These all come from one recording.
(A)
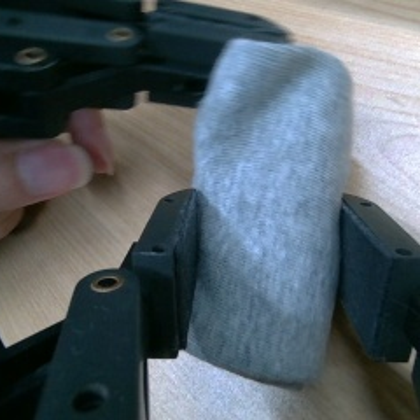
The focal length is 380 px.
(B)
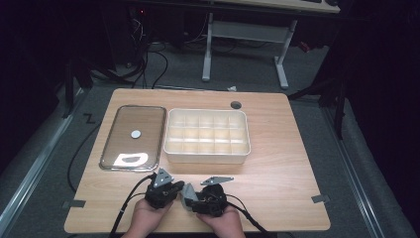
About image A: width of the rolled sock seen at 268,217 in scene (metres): 0.03
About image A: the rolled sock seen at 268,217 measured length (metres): 0.07
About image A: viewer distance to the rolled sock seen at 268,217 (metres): 0.08
